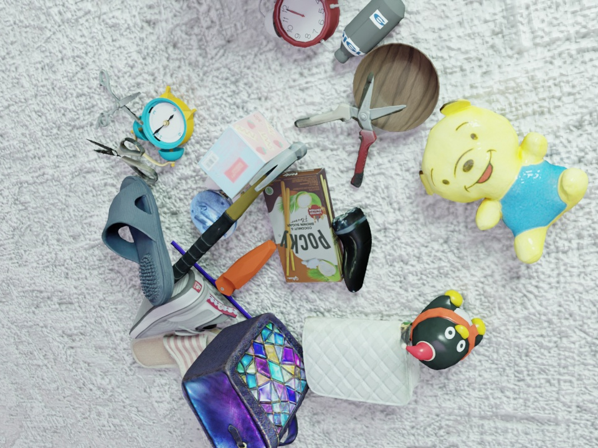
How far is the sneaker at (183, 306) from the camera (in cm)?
109.3
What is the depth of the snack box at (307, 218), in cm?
93.2
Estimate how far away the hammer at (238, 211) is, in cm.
89.0
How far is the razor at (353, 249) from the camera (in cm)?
90.6
